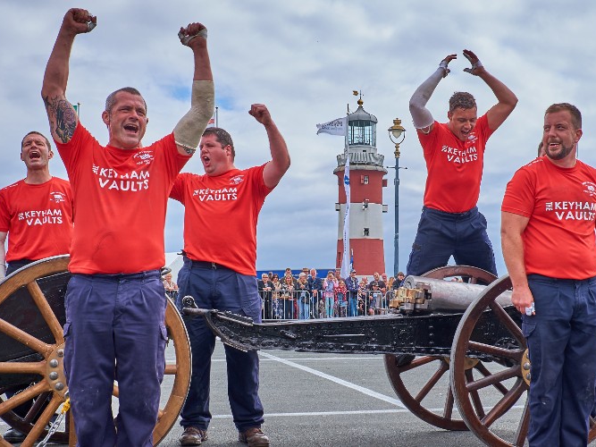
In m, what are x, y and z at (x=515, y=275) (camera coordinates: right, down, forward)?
(1.16, 0.28, 4.07)

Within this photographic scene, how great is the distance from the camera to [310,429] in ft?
18.9

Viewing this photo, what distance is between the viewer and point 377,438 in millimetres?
5415

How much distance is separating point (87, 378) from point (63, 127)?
119cm

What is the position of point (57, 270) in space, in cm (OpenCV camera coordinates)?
(-132, 26, 432)

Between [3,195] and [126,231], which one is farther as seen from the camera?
[3,195]

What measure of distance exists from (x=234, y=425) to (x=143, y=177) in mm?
2802

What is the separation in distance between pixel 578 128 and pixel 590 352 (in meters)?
1.25

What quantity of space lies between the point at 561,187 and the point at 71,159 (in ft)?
8.45

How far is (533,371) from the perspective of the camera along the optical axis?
13.4 feet

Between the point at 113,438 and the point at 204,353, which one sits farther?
the point at 204,353

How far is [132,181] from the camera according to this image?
3.78 m

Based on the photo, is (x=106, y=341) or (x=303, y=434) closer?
(x=106, y=341)

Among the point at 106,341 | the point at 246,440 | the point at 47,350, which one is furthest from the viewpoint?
the point at 246,440

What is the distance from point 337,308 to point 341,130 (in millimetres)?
11854

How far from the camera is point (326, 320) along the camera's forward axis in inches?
193

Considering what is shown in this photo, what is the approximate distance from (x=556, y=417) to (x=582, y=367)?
0.99 feet

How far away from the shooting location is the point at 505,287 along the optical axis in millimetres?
4653

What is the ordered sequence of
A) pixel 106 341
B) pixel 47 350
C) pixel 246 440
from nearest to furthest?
pixel 106 341 < pixel 47 350 < pixel 246 440

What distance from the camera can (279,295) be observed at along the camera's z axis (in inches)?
819

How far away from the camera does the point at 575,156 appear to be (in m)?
4.32

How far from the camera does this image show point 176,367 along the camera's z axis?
14.1 feet

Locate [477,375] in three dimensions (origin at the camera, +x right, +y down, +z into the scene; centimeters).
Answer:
(226, 191, 959)
